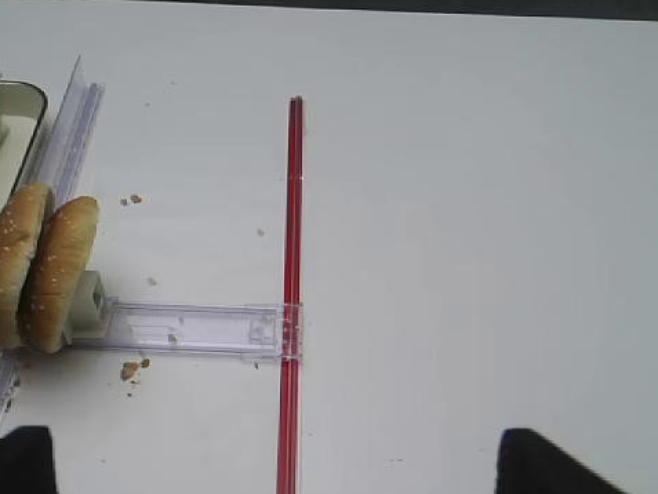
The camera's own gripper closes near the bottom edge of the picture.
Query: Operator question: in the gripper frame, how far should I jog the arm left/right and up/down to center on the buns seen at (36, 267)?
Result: Left 11.9 cm, down 3.8 cm.
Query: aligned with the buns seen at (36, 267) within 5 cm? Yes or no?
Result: No.
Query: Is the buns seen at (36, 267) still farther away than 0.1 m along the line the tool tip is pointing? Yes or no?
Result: Yes.
